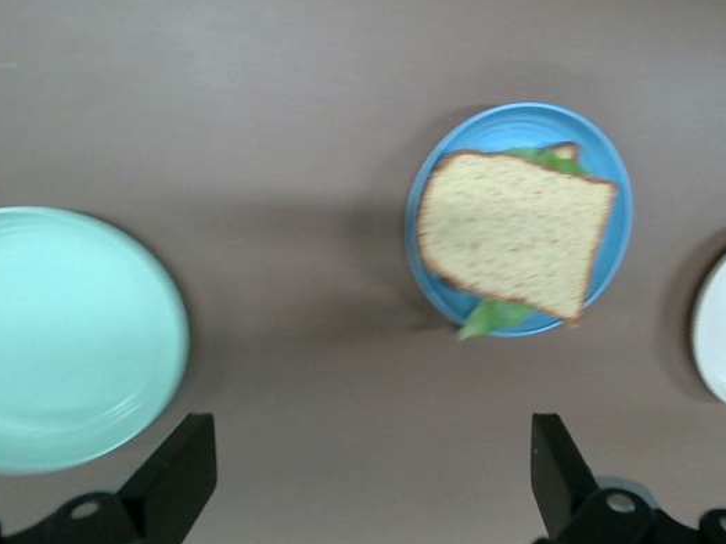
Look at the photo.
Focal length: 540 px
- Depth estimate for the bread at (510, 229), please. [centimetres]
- Estimated at 41.6 cm.
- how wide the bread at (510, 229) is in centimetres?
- roughly 14.1 cm
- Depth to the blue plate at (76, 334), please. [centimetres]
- The camera is 40.3 cm from the blue plate at (76, 334).
